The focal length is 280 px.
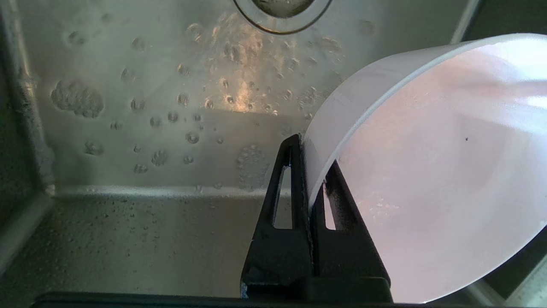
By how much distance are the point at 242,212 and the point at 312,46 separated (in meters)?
0.218

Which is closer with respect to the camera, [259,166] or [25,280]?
[25,280]

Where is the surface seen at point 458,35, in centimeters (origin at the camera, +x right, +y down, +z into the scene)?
(22.5, -14.9, 33.6)

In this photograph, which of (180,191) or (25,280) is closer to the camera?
(25,280)

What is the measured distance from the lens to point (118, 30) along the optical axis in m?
0.258

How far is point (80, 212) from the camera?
30.4cm

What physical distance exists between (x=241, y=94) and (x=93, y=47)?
149mm

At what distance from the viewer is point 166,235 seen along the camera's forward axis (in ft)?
1.005

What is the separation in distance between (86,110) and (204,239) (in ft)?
0.607

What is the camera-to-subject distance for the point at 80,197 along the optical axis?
1.048 feet

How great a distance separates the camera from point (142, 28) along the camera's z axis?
0.860 feet

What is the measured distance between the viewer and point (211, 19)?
0.273m

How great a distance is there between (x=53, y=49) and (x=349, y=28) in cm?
29.7

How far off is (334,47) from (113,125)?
260mm

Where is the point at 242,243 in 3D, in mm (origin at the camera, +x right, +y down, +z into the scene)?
(-36, 101, 325)

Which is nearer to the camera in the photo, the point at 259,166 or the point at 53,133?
the point at 53,133

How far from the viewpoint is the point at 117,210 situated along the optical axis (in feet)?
1.042

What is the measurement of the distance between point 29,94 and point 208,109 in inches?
6.66

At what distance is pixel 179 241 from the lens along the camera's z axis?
0.998 ft

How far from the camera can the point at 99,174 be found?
32.0 cm

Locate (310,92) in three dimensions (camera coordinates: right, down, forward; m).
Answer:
(0.044, -0.079, 0.339)
